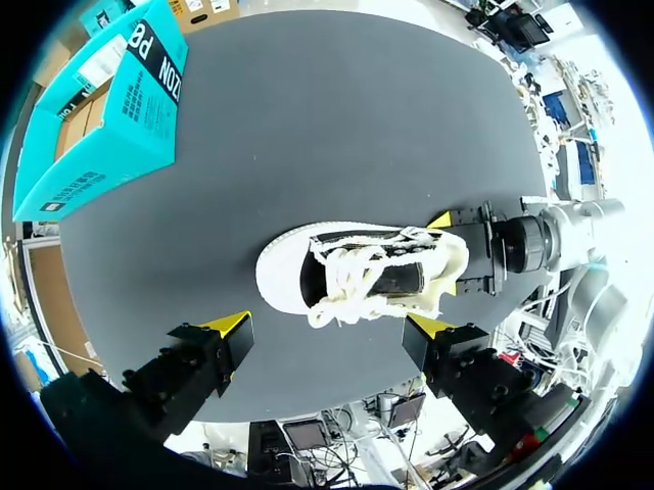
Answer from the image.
Looking through the camera, point (169, 327) is about 22.5 centimeters away.
As far as I can tell, point (393, 80) is 26.0 centimeters from the camera.
Between point (429, 315) and point (208, 240), the one closer to the camera is point (429, 315).
The camera is separated from point (174, 271) by 22.3 centimeters.
distance from point (429, 315) to point (307, 232) is roughly 14.9 centimeters
The picture puts point (261, 325) at a depth of 25.0 centimeters.
